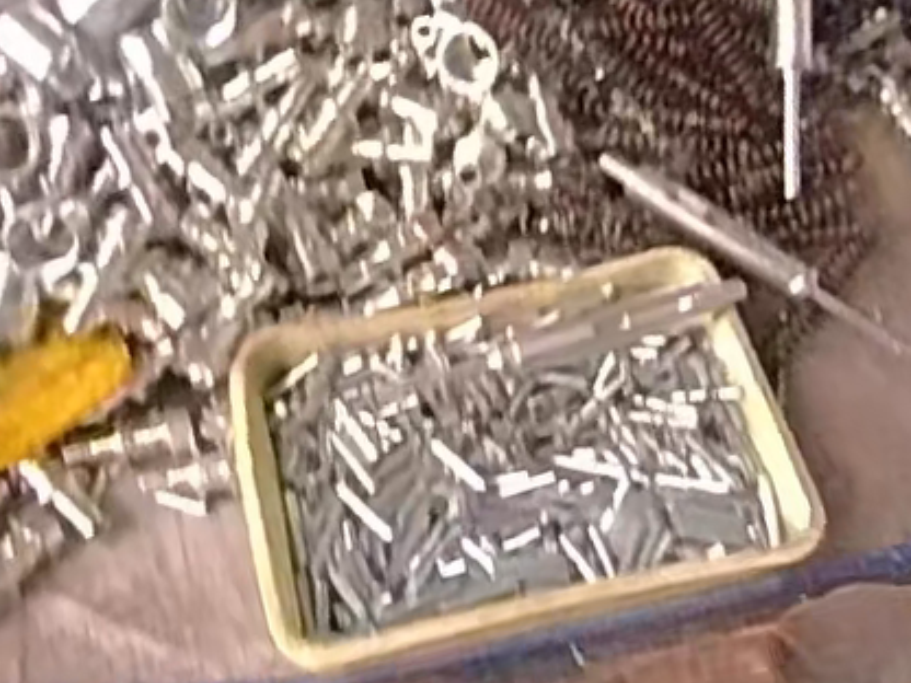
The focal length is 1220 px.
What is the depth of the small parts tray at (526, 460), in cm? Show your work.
Opposite edges: (240, 510), (778, 398)
True span ~ 21.4 cm
Span in the image = sqrt((778 - 240)**2 + (510 - 398)**2) = 550 px
Distance = focal length * true span / span in the image = 1220 * 21.4 / 550 = 47.5 cm
